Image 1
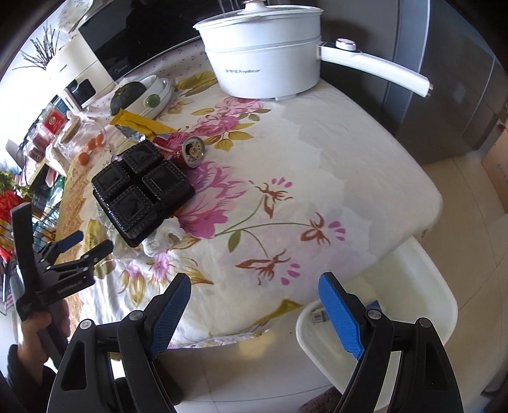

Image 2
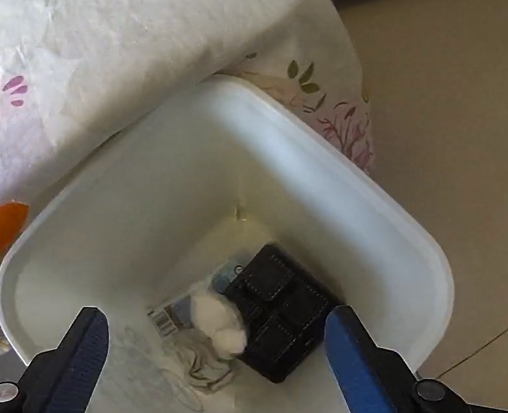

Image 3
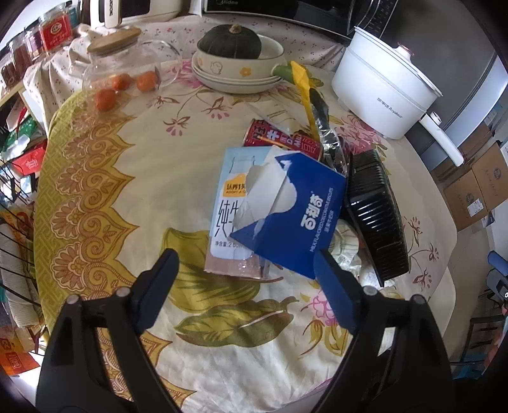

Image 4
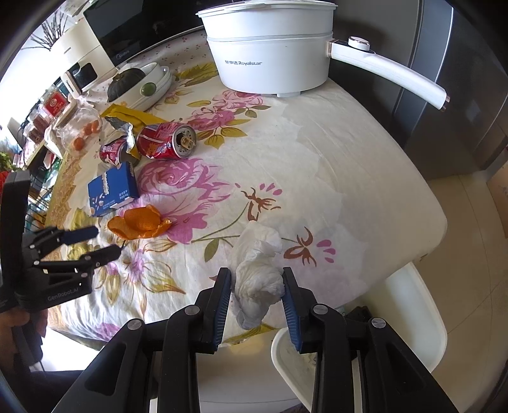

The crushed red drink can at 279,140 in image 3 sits 19.7 centimetres from the camera.
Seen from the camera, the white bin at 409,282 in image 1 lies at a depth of 25.9 centimetres.
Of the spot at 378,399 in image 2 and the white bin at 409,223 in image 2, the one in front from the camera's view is the spot at 378,399 in image 2.
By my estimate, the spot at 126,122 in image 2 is 19.9 centimetres from the camera.
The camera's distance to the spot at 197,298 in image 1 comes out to 20.1 centimetres.
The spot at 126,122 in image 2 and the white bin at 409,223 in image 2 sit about 16.4 centimetres from each other.
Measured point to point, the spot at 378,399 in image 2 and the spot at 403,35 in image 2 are 60.2 centimetres apart.
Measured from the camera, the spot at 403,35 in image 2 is 55.0 centimetres away.
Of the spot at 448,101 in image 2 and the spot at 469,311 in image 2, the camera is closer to the spot at 469,311 in image 2.
